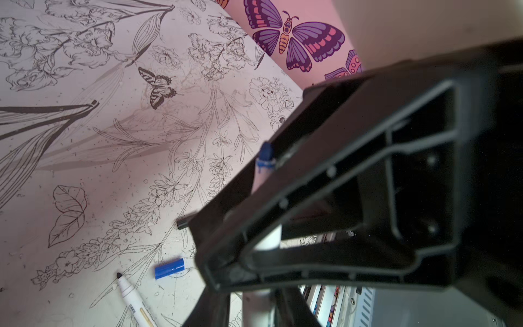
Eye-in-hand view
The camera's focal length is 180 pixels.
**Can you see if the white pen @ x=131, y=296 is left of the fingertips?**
yes

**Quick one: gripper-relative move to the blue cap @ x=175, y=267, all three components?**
94 mm left, then 131 mm down, then 91 mm forward

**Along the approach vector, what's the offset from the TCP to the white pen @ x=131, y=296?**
59 mm

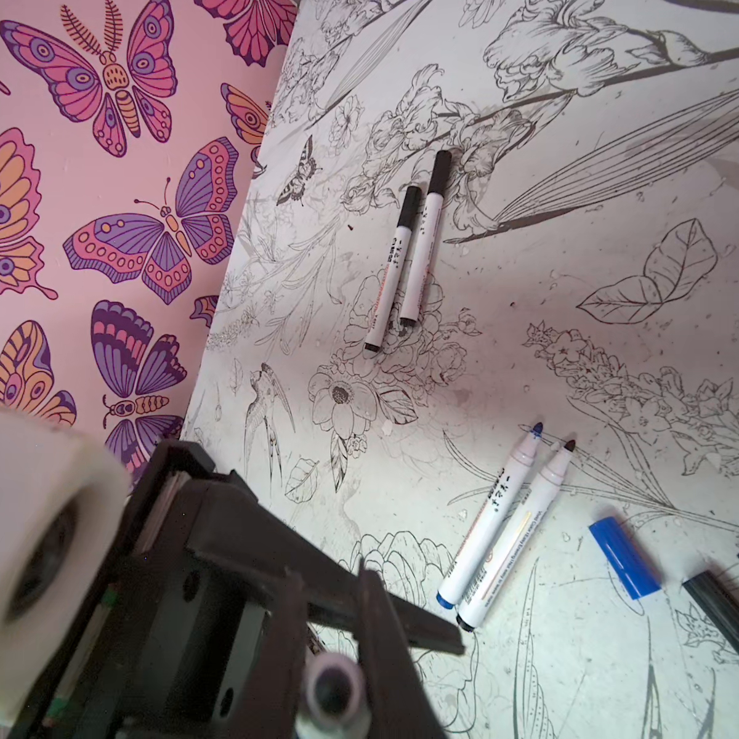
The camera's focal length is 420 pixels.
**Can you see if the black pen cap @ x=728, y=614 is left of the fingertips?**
no

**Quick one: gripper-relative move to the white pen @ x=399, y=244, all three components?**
64 mm right, then 10 mm up, then 297 mm forward

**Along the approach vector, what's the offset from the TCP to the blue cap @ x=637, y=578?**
69 mm

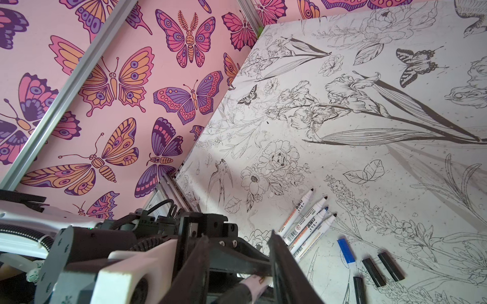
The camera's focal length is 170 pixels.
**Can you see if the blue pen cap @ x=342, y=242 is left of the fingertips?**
no

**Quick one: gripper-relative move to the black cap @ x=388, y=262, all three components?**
226 mm right, then 172 mm down, then 93 mm forward

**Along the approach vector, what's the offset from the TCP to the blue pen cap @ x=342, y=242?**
133 mm

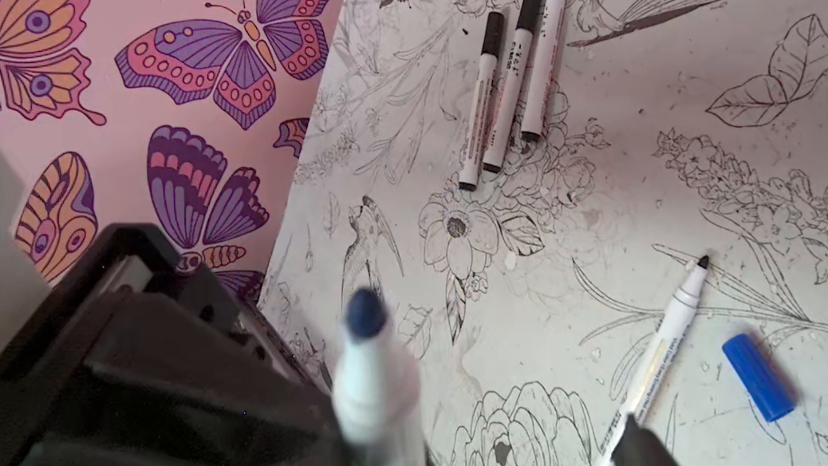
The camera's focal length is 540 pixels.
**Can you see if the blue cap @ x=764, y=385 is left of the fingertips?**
no

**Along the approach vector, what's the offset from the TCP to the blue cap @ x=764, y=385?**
106 mm

